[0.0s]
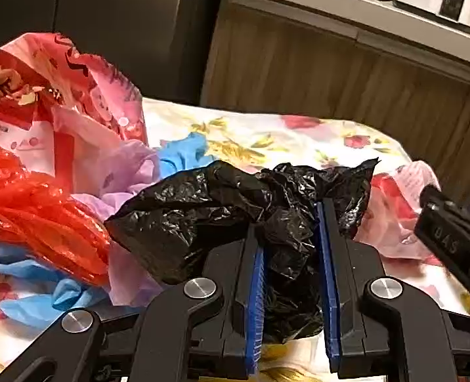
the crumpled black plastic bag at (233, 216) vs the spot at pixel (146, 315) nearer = the spot at pixel (146, 315)
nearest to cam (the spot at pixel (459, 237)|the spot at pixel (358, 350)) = the spot at pixel (358, 350)
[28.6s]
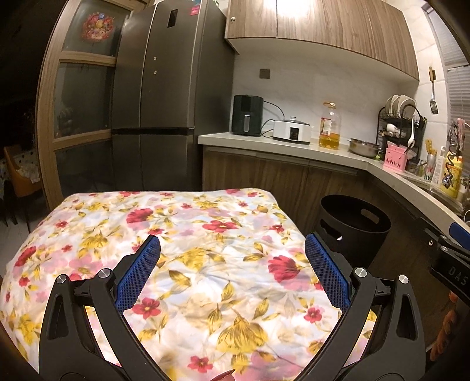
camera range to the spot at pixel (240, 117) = 118.7 cm
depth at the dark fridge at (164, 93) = 84.8 cm
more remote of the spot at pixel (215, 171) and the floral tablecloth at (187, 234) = the spot at pixel (215, 171)
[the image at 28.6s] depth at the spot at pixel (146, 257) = 8.8 cm
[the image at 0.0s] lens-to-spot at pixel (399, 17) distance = 68.6 cm
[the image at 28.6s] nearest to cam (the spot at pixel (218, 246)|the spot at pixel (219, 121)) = the spot at pixel (218, 246)
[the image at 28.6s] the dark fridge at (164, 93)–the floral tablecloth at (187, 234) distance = 83.4 cm
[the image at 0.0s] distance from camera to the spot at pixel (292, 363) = 19.1 cm
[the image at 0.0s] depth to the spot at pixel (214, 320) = 7.9 cm
